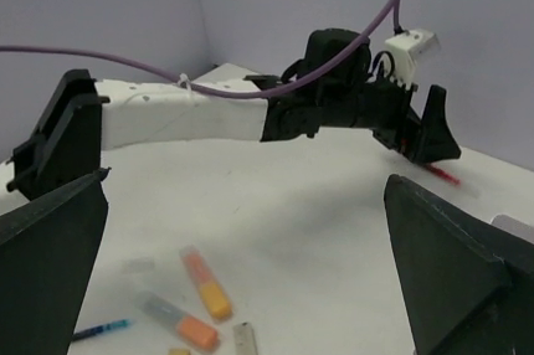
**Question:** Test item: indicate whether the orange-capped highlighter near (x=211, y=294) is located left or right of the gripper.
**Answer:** Left

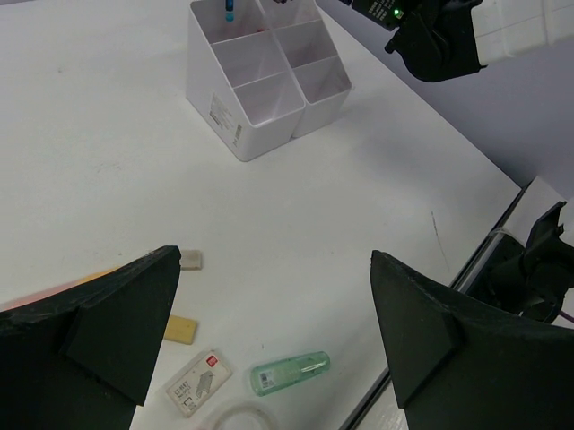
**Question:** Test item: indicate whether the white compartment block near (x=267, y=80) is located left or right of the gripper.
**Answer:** Left

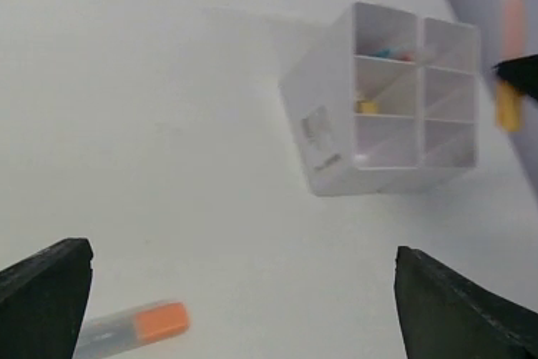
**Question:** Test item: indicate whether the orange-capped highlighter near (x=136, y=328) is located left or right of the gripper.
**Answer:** Left

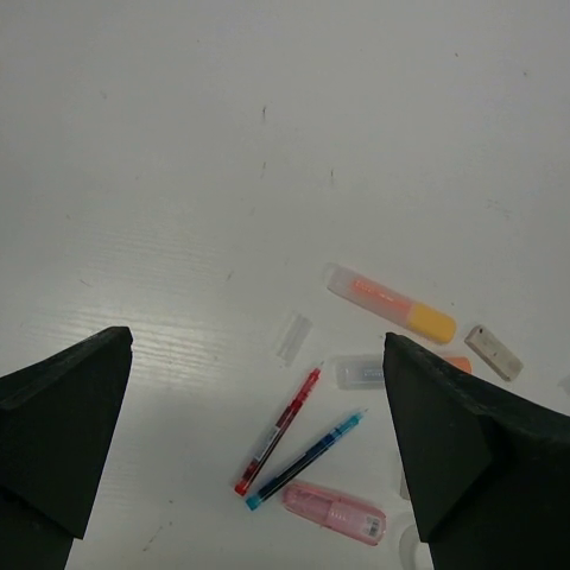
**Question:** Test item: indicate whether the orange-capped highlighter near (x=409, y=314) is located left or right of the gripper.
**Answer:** Right

